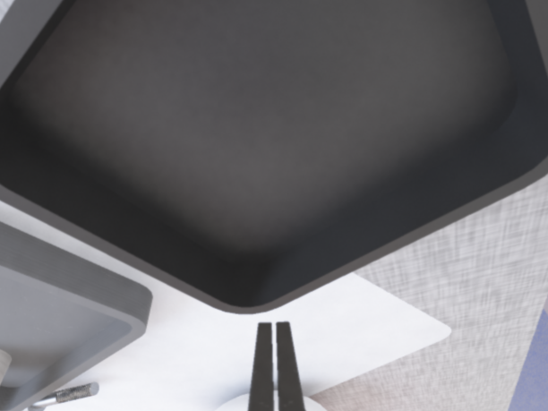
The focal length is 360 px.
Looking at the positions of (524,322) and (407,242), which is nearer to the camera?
(407,242)

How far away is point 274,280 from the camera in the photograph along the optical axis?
0.585 feet

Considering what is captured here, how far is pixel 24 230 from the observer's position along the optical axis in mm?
168

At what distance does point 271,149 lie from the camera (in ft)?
0.46

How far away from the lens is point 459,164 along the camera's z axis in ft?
0.47

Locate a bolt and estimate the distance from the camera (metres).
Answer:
(62, 398), 0.280 metres

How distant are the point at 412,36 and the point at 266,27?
0.05m

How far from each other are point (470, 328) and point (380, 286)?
10.0cm

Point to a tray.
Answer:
[268,126]

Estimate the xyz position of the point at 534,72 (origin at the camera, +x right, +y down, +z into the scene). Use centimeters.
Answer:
(7.7, -3.9, 10.8)

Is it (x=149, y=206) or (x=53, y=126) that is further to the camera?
(x=149, y=206)

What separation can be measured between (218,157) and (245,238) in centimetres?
5.0

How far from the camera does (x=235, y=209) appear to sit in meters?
0.16

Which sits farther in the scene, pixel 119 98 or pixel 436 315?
pixel 436 315

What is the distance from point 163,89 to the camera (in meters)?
0.12

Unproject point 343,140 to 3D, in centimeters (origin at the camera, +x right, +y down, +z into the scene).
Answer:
(2.7, -2.5, 14.0)

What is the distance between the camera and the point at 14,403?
0.27 m

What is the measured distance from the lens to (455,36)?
115mm

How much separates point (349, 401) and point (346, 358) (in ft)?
0.35
